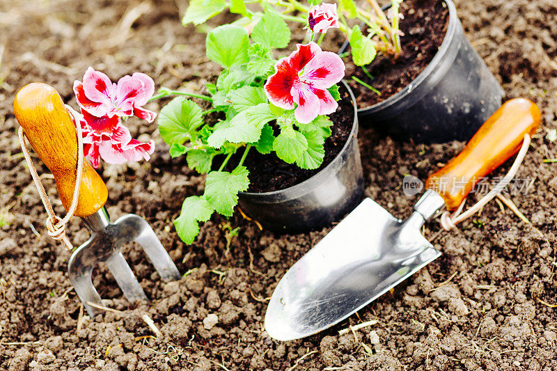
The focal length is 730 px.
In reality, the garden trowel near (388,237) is 7.5 centimeters wide.
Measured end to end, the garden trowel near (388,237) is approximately 29.8 centimeters.
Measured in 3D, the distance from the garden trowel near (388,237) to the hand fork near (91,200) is 25.0 centimeters.
